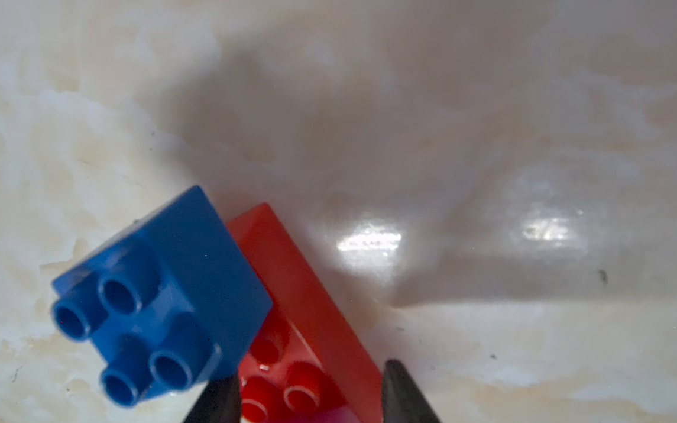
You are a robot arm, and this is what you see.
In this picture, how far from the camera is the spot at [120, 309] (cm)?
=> I'd say 7.3 cm.
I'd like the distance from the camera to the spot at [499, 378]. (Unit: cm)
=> Depth: 12.1 cm.
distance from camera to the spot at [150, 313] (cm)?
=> Somewhere near 7.7 cm.
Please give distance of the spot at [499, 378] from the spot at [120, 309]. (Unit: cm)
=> About 10.1 cm.
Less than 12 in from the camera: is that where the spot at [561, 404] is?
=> Yes.
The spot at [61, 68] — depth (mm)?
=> Maybe 101 mm.
